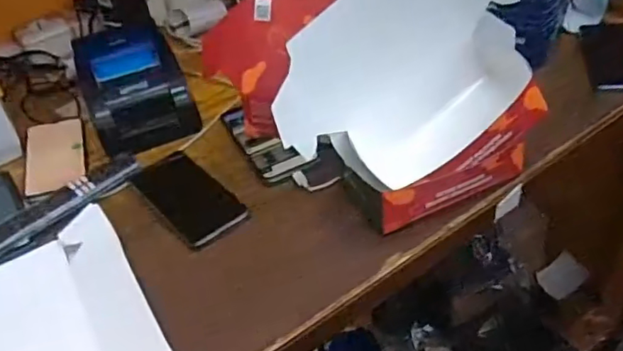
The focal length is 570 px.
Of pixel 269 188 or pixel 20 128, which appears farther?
pixel 20 128

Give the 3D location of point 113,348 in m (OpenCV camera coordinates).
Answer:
(-0.174, 0.154, 0.515)

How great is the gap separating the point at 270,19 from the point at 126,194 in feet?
0.85

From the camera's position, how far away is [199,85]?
904 mm

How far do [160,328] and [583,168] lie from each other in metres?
0.87

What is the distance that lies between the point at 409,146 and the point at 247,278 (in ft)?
0.78

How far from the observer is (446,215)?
1.951 feet

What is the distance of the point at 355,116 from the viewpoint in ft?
2.07

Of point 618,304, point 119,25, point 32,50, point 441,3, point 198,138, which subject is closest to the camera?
point 441,3

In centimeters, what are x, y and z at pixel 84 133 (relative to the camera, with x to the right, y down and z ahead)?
(-30.8, -5.7, 81.2)

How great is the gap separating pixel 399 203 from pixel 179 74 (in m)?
0.37

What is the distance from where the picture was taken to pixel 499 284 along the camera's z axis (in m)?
1.03

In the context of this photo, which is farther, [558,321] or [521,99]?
[558,321]

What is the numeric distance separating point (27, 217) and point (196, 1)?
1.719ft

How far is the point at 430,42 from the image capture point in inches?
24.15

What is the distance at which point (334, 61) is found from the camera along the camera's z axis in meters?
0.60

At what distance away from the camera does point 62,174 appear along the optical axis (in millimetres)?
744

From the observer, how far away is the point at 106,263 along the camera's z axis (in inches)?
23.00

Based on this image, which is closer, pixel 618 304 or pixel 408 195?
pixel 408 195

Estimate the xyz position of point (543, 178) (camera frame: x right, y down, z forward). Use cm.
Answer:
(49.1, 0.7, 117.2)

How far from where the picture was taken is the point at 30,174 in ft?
2.44

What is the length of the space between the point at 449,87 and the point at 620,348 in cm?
90.3

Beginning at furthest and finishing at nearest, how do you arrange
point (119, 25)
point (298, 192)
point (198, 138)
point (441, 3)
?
point (119, 25) > point (198, 138) > point (298, 192) > point (441, 3)
